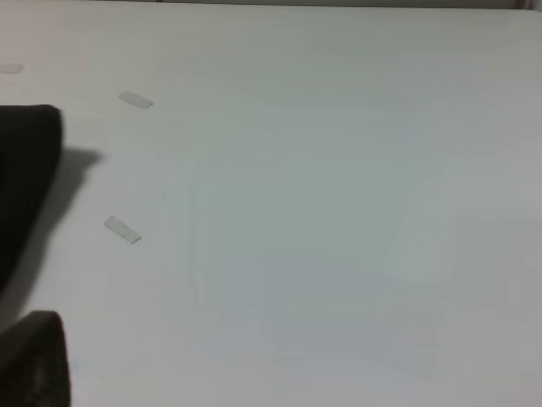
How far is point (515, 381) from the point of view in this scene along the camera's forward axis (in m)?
0.401

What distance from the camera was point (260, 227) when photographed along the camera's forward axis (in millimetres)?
479

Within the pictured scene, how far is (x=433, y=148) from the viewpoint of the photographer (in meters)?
0.540

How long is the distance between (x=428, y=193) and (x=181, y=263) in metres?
0.203

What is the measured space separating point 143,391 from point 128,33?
1.263 ft

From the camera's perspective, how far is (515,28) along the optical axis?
2.179ft

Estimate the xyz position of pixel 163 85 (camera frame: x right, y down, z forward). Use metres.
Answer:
(-0.099, -0.109, 0.589)

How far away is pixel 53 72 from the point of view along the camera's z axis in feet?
1.960

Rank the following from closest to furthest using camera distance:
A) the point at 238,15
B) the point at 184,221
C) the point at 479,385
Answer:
the point at 479,385, the point at 184,221, the point at 238,15

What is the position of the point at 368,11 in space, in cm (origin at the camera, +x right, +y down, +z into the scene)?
(10.6, -20.8, 68.4)

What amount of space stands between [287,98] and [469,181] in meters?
0.179

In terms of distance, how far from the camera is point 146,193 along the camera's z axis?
1.638ft

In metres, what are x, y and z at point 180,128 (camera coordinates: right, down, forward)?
(-0.078, -0.065, 0.550)

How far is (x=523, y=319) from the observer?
431 mm

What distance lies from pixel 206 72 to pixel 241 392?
1.059 feet

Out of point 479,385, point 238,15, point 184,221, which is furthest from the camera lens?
point 238,15

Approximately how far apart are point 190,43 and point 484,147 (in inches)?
11.88

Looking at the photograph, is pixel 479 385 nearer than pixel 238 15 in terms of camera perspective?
Yes

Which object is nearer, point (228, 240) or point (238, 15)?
point (228, 240)

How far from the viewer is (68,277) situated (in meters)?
0.447

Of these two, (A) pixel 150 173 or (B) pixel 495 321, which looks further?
(A) pixel 150 173

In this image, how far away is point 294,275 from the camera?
0.451 m

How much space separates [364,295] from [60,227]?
22.8cm
